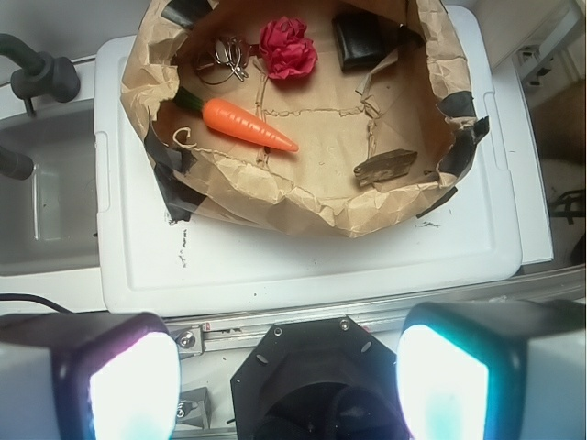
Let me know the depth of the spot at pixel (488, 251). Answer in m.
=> about 0.278 m
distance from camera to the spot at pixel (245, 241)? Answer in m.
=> about 0.287 m
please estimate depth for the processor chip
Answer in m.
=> I can't tell, because I don't see any processor chip.
